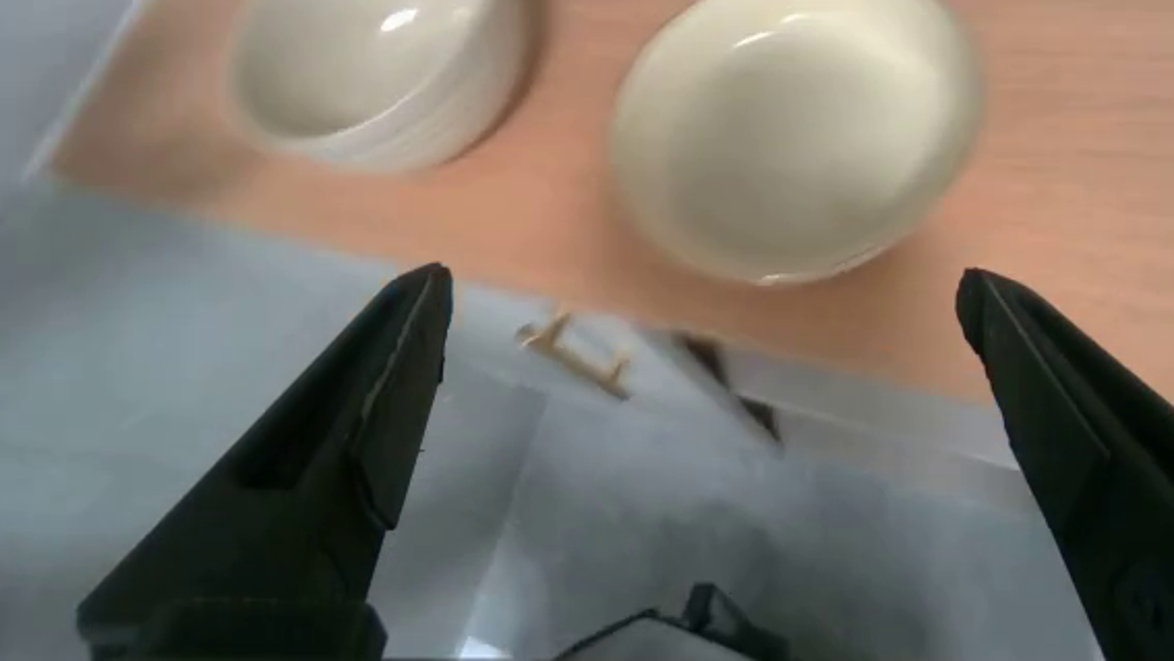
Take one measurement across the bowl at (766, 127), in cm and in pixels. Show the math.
Physical size ≈ 14.8 cm
Edges: (612, 150), (983, 97)
Size in the image = √((983 − 612)² + (150 − 97)²) = 375 px
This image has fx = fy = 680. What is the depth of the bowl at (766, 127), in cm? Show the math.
Distance = focal length × physical size ÷ size in the image = 680 × 14.8 ÷ 375 = 26.8 cm
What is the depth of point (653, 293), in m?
0.276
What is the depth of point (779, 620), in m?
0.938
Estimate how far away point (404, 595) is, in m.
0.934
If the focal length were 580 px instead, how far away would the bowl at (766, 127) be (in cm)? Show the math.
Distance = focal length × physical size ÷ size in the image = 580 × 14.8 ÷ 375 = 22.9 cm
